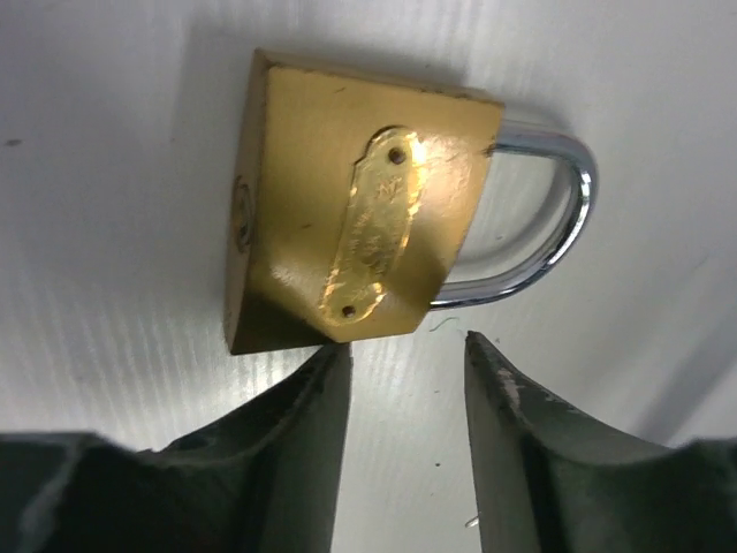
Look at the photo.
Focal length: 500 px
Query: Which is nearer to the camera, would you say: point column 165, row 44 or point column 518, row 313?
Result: point column 165, row 44
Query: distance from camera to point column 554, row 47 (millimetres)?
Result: 112
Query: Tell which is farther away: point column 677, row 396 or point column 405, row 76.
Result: point column 677, row 396
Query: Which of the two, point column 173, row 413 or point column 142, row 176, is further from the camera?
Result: point column 173, row 413
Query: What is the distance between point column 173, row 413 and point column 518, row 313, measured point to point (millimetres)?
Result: 118
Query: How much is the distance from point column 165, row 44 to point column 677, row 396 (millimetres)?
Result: 375
